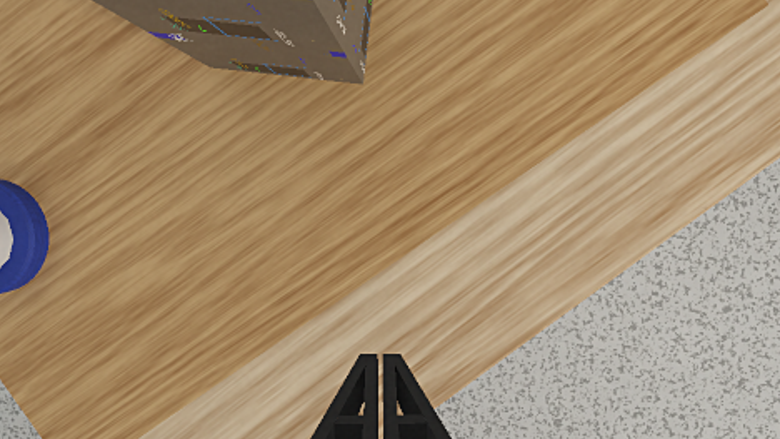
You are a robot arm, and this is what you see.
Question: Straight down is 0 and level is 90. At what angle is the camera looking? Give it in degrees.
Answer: 4 deg

